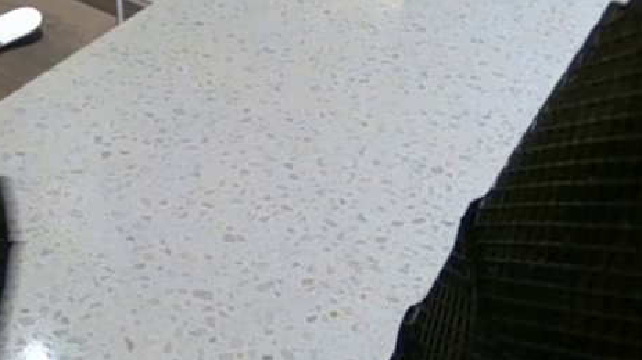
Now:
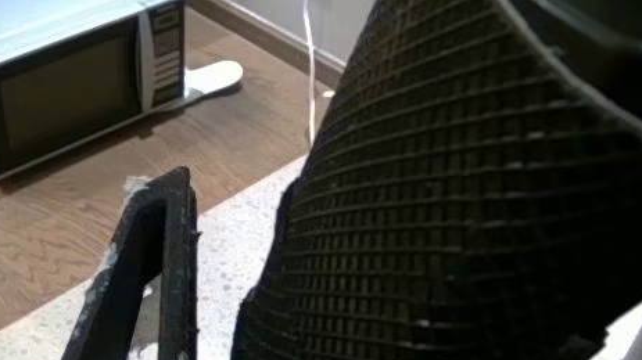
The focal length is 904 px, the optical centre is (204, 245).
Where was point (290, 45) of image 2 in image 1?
out of view
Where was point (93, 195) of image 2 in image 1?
out of view
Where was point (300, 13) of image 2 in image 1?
out of view
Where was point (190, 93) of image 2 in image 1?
out of view
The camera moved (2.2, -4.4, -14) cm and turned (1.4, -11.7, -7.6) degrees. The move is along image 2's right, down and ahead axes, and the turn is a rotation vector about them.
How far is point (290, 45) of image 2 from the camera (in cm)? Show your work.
Same point in image 1: out of view, so can't triangulate
Depth ≈ 199.9 cm
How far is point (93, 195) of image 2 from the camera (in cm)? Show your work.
Same point in image 1: out of view, so can't triangulate
Depth ≈ 168.8 cm
